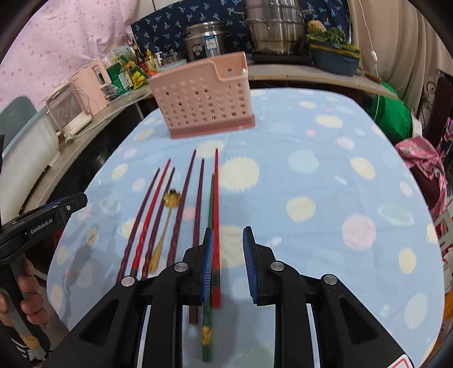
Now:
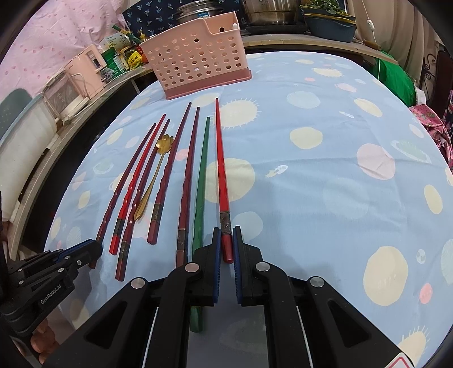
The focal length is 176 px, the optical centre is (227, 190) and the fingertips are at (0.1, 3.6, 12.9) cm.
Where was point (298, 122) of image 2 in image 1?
[296, 190]
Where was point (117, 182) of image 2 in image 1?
[129, 229]
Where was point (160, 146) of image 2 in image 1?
[168, 201]
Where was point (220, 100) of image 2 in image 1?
[222, 153]
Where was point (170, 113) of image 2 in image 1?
[175, 159]
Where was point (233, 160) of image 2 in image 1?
[235, 227]
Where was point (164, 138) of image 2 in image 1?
[171, 194]
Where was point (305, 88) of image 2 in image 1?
[306, 145]
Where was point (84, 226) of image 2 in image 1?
[96, 265]
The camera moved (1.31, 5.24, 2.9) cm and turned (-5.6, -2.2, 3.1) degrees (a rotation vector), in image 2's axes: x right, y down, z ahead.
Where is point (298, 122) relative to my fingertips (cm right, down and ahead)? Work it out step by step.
In image 1: (296, 190)
Lens distortion: too large to triangulate
Depth ≈ 17.7 cm
Right of the camera ≈ 8.0 cm
Down from the camera ≈ -7.7 cm
Offset = (right, down, depth) − fingertips = (8.0, -7.7, 17.7) − (0.1, 3.6, 12.9) = (7.9, -11.3, 4.8) cm
Is that point where the fingertips would close? no
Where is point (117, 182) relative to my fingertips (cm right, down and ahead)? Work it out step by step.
In image 1: (129, 229)
Lens distortion: too large to triangulate
Depth ≈ 20.5 cm
Right of the camera ≈ -15.0 cm
Down from the camera ≈ -1.0 cm
Offset = (right, down, depth) − fingertips = (-15.0, -1.0, 20.5) − (0.1, 3.6, 12.9) = (-15.1, -4.6, 7.6) cm
Is that point where the fingertips would close? no
